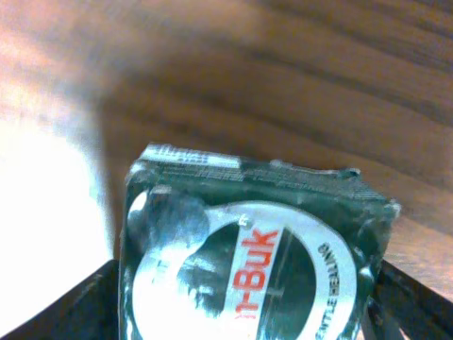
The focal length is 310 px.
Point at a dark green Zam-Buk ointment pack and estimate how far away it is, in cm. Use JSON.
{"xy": [256, 236], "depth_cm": 7.0}
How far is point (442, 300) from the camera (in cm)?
6.2
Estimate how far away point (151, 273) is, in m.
0.072
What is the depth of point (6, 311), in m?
0.098
